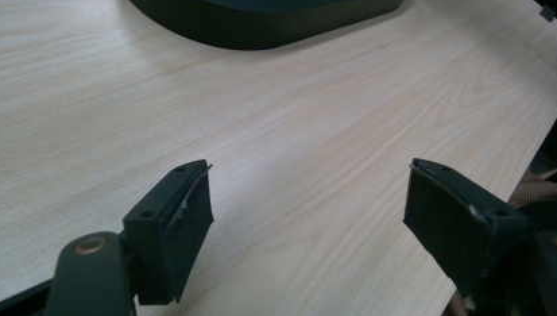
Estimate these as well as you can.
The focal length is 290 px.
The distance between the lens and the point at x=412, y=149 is 20.0 centimeters.
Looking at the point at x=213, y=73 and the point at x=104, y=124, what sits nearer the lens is the point at x=104, y=124.
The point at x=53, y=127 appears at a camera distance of 13.2 centimeters.
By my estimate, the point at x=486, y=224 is 6.6 centimeters from the camera.
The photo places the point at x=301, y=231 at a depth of 14.6 centimeters.
